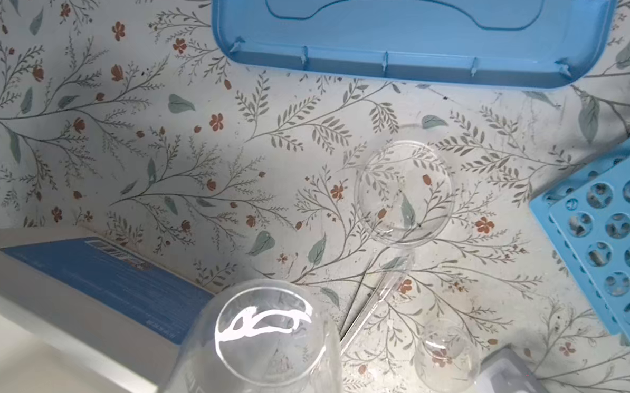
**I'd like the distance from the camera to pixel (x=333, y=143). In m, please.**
Roughly 0.348 meters.

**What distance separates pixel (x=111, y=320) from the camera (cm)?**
25.6 centimeters from the camera.

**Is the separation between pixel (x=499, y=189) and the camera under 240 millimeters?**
No.

